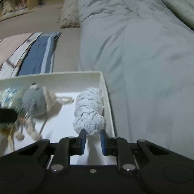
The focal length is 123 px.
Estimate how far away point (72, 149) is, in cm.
9.0
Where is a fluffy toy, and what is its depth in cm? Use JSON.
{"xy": [88, 109], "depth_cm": 15.4}
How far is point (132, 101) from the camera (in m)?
0.150
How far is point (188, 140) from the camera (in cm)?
7.9
